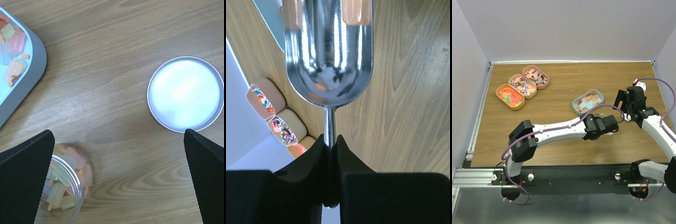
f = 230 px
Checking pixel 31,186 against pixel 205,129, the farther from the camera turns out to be pixel 205,129.
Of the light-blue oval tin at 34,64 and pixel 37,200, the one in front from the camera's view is pixel 37,200.
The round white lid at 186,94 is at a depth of 10.0 inches.
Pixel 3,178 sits 3.7 inches from the camera.
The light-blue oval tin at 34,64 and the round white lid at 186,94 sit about 6.8 inches from each other.
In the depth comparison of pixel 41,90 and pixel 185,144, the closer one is pixel 185,144.
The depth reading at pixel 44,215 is 11.5 inches.
